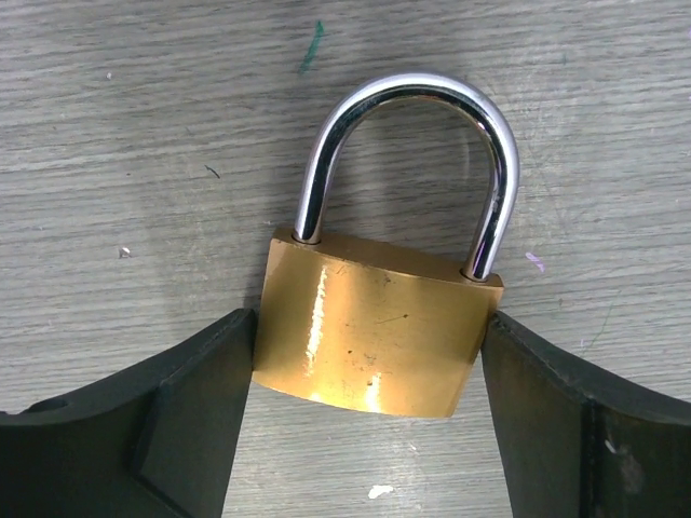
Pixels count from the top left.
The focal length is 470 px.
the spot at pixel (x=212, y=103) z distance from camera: 125 mm
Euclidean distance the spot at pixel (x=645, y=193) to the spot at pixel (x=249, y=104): 113 mm
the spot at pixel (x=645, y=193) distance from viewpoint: 129 mm
